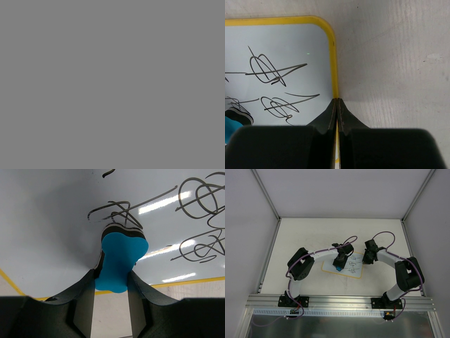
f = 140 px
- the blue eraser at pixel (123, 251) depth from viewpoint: 12.1 cm.
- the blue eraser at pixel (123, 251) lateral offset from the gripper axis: 1.0 cm right.
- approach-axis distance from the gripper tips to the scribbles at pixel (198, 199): 2.5 cm.
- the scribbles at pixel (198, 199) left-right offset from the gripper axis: 7.2 cm right.
